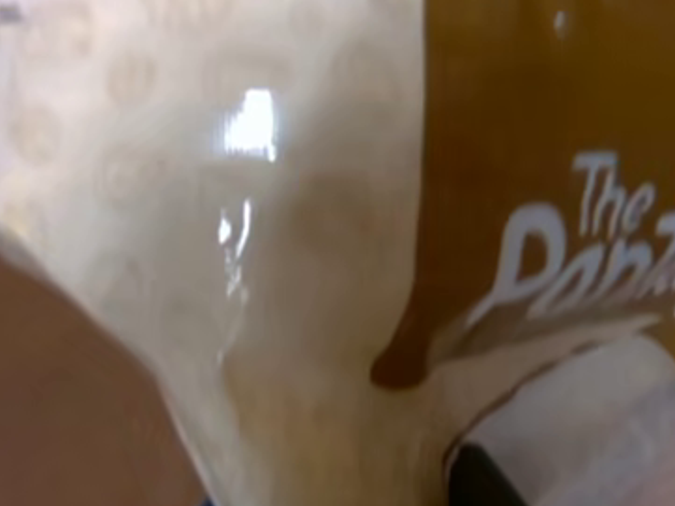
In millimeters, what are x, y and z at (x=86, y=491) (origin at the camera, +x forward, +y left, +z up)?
(324, 132, -127)

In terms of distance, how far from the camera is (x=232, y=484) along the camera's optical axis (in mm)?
77

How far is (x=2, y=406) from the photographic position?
348 millimetres

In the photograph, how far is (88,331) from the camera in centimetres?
33.3

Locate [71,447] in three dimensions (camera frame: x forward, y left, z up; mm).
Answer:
(329, 142, -105)

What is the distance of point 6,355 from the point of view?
0.351 m

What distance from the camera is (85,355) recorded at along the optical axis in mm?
332

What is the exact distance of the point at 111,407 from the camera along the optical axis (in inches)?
12.75

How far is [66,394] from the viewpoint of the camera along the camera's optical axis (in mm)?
334

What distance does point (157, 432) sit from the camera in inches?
12.31

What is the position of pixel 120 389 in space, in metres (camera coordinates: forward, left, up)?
(0.323, 0.114, -0.072)

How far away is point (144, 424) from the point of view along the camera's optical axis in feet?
1.036
